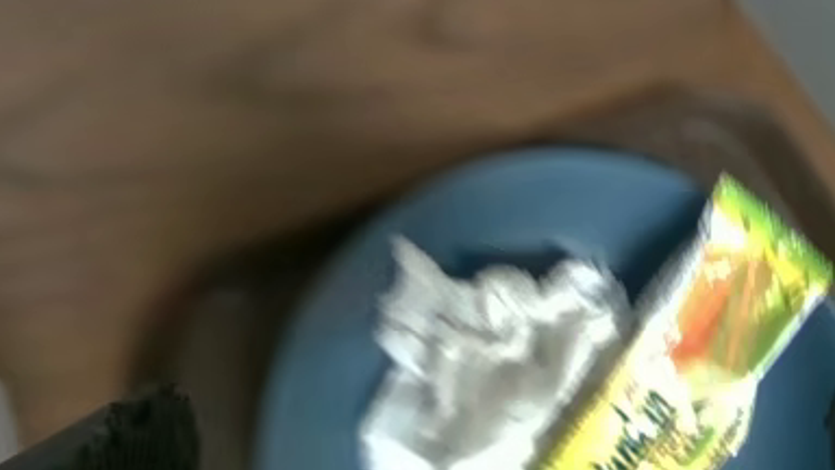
Question: If the camera turned away from the yellow-green-orange wrapper by mistake, from which edge of the view would the yellow-green-orange wrapper leave, right or left?
Answer: right

Question: For the quickest grab of the yellow-green-orange wrapper, should the gripper parked at the right or left edge of the picture be used?
Answer: right

